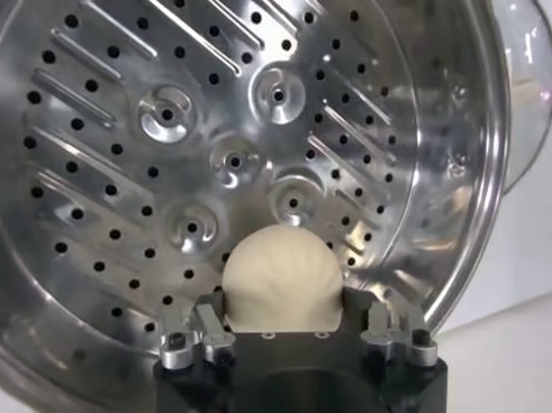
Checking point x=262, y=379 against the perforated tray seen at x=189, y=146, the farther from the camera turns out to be the perforated tray seen at x=189, y=146.
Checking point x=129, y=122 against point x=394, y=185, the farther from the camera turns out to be point x=394, y=185.
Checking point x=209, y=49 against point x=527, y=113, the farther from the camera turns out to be point x=527, y=113.
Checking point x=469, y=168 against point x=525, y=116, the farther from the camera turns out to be point x=525, y=116.
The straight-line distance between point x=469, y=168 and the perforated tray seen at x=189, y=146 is 17.7 centimeters.
